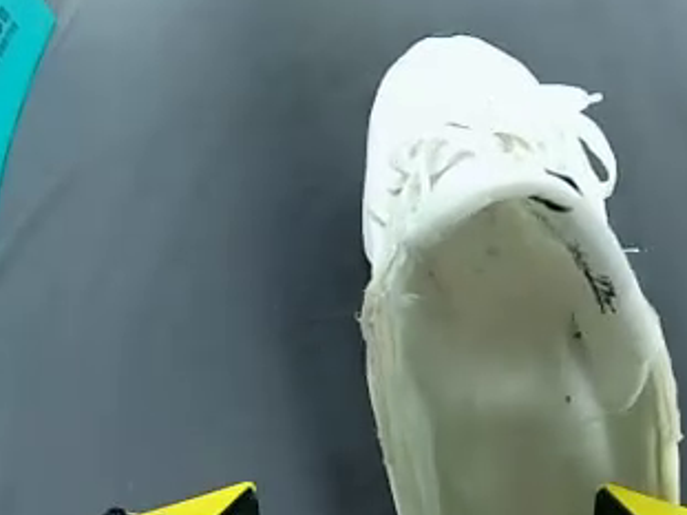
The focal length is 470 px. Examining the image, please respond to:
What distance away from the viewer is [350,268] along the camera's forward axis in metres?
0.229

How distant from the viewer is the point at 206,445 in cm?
20.7

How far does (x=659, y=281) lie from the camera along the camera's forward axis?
19.0 centimetres

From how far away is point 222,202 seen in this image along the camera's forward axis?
10.41 inches

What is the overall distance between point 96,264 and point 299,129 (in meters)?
0.153

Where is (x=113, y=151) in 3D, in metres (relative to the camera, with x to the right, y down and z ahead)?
(-0.173, -0.082, 0.313)

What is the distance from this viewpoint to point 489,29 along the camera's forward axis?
28.5 cm

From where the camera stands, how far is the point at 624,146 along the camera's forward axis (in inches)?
8.91

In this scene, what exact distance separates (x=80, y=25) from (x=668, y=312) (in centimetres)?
62.5

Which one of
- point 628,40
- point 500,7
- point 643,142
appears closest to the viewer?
point 643,142

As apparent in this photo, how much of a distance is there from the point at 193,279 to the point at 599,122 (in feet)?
0.809

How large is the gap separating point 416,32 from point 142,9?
30.6cm

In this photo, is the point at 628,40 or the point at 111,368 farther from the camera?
the point at 628,40

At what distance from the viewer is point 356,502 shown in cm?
18.1

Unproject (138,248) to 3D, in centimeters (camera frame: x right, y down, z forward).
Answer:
(-12.6, -0.8, 26.6)

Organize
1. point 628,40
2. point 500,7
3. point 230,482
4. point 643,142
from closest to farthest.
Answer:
point 230,482 → point 643,142 → point 628,40 → point 500,7

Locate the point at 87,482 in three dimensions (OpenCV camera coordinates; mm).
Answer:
(-151, 117, 212)

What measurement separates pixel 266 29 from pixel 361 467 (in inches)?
12.33

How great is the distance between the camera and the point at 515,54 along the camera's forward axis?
270 mm

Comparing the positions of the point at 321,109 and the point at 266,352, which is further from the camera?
the point at 321,109

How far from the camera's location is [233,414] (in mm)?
210

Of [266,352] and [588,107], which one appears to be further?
[588,107]

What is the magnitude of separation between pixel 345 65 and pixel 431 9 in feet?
0.270
